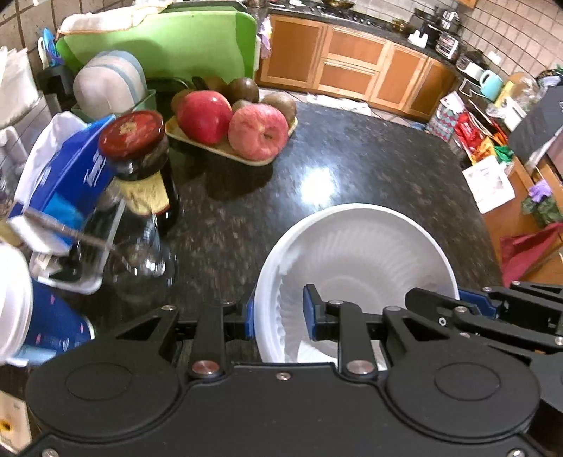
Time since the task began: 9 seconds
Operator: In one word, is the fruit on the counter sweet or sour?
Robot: Unknown
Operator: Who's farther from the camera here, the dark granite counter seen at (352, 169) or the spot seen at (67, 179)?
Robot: dark granite counter
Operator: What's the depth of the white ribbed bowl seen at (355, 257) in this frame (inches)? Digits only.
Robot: 6.9
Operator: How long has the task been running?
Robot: 9 seconds
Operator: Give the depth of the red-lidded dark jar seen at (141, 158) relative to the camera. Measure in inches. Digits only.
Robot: 7.8
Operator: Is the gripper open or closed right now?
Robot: It looks open.
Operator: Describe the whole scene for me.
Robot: A black gripper reaches over a dark kitchen counter, with a white bowl right by its jaws. Fruit on a small tray, a dark jar and other kitchen items sit further back and to the left. Wooden cabinets and a tiled wall can be seen in the background.
